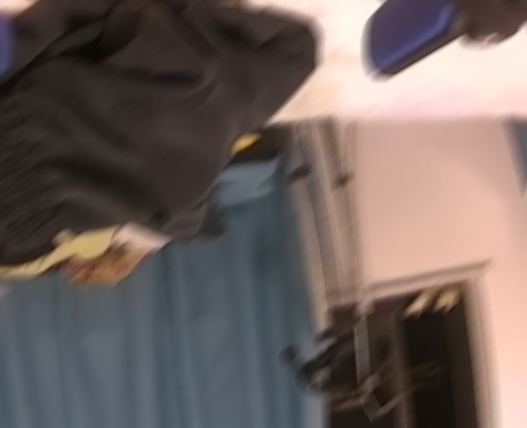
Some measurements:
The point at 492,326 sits 1.82 m from the camera.
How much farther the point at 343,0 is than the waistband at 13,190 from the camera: 0.08 m.
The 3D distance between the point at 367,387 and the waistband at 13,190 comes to 1.13 m.
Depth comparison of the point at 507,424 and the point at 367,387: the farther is the point at 507,424.
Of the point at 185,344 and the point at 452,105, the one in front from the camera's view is the point at 452,105.
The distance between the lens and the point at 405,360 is 1.89 m.
